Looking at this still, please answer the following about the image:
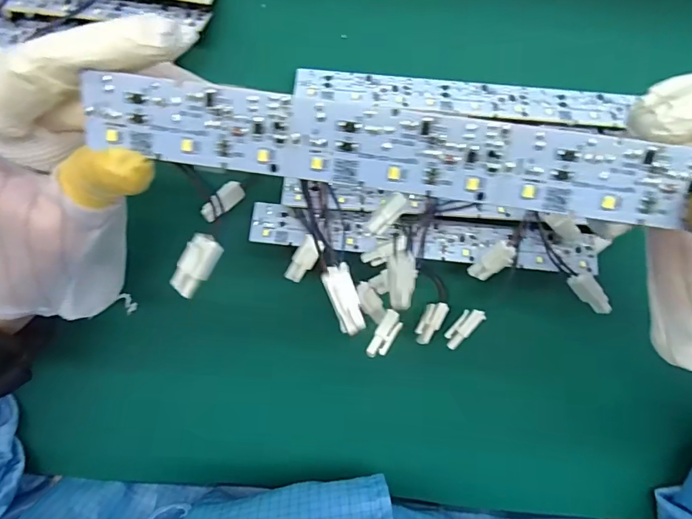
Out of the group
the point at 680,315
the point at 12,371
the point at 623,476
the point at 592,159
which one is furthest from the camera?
the point at 623,476

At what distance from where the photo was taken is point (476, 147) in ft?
0.459

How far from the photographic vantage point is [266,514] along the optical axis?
24.2 cm

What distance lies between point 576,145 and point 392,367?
0.800 feet

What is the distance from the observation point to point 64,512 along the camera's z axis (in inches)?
10.28

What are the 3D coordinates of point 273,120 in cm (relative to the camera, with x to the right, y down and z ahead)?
(-2.2, -4.1, 14.0)

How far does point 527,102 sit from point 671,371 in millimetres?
190

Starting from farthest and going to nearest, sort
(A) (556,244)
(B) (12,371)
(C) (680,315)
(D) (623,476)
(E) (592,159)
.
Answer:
(D) (623,476) > (A) (556,244) > (B) (12,371) > (C) (680,315) > (E) (592,159)

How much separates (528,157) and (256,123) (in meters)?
0.081

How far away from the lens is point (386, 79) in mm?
263

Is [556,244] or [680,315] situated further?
[556,244]

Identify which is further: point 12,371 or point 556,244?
point 556,244

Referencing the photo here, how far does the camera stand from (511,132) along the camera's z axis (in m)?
0.138

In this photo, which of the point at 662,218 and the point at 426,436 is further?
the point at 426,436

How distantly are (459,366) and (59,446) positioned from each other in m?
0.276

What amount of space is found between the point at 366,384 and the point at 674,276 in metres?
0.221

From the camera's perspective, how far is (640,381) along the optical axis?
1.014 feet

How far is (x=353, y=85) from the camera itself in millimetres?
259

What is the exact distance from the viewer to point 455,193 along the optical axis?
0.477 feet

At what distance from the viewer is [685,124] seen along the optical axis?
13.3 cm

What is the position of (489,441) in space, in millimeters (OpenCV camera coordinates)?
(103, 131, 340)

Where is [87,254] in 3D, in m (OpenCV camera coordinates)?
(-0.098, -0.002, 0.176)

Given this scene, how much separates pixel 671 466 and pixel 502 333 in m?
0.124
